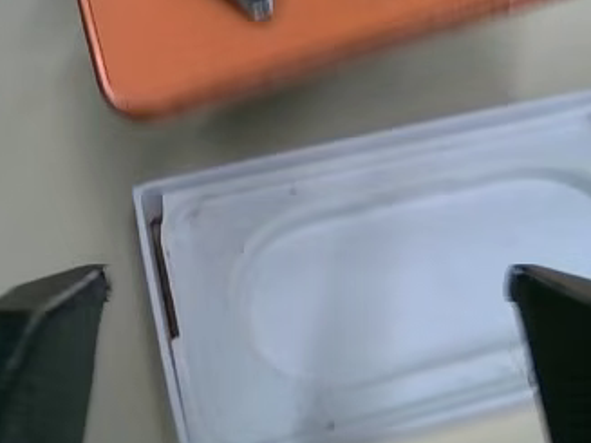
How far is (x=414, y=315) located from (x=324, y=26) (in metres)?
0.089

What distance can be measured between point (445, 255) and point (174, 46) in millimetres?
106

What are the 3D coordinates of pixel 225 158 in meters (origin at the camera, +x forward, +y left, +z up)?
(0.251, 0.025, 0.022)

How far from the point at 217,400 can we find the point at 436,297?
72 millimetres

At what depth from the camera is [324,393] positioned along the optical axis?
20.2cm

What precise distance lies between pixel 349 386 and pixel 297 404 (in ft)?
0.052

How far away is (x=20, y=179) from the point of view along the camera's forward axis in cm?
25.2

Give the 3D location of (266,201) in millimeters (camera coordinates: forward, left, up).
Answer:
(239, 10, 7)

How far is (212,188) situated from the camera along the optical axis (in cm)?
24.1

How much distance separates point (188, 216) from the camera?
23.6 cm

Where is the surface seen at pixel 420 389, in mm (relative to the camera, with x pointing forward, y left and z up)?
(201, -35, -47)

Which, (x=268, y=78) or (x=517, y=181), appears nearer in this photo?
(x=268, y=78)

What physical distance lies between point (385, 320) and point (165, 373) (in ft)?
0.220

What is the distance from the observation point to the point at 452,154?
0.245m

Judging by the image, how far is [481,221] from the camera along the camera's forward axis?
230 mm

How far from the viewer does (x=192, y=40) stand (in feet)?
0.567

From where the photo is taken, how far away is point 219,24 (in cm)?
17.4

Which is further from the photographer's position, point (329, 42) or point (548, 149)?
point (548, 149)

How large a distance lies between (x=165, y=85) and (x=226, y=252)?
74 millimetres

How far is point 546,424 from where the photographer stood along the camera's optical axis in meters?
0.093

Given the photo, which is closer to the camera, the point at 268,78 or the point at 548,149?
the point at 268,78
